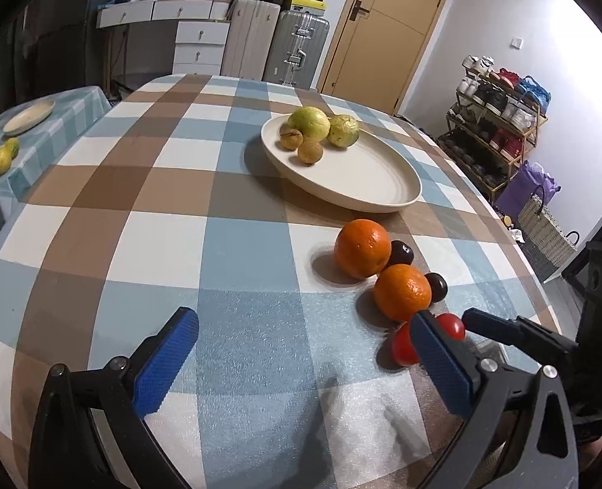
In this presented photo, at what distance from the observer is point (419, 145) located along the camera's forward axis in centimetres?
56.4

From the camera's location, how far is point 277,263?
0.687ft

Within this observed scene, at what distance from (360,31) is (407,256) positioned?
2.75m

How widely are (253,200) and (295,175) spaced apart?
5.0 centimetres

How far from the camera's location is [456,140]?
5.773 ft

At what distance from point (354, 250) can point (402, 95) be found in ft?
10.09

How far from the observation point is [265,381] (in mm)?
144

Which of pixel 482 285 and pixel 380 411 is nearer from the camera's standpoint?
pixel 380 411

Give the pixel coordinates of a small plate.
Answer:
(27, 116)

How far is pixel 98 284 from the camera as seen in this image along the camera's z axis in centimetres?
14.4

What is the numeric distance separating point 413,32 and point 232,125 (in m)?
2.88

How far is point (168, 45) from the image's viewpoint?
4.995ft

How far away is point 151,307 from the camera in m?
0.15

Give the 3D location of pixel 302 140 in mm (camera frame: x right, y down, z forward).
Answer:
(2, -142, 326)

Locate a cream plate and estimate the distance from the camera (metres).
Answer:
[364, 176], 0.331 metres

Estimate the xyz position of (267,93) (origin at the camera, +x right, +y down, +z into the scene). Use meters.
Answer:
(-0.080, -0.350, 0.511)

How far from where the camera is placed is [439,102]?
81.64 inches

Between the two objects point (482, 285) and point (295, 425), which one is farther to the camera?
point (482, 285)

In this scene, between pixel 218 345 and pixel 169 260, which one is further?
pixel 169 260
